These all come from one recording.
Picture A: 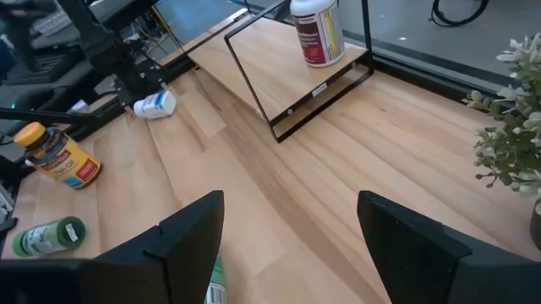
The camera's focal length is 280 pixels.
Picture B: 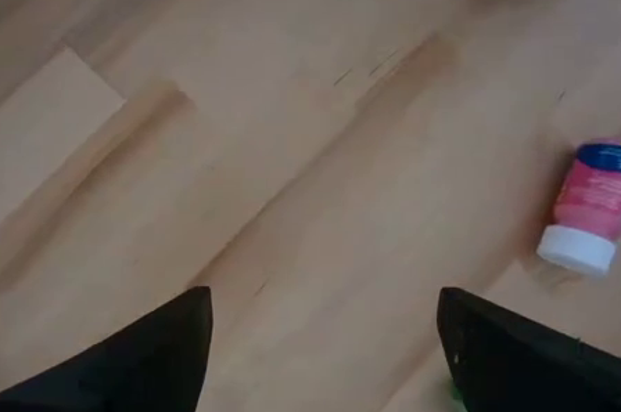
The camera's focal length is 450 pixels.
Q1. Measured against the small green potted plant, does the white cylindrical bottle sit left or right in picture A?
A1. left

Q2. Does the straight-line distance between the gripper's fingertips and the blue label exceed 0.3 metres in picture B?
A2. Nope

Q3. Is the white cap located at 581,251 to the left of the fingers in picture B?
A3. Nope

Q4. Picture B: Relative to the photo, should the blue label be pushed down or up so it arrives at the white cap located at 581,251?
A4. down

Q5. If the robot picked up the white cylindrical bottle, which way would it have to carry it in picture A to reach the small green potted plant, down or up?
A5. down

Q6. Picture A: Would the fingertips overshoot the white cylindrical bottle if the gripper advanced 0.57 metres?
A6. Yep

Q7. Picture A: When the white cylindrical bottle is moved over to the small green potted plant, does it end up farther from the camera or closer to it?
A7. closer

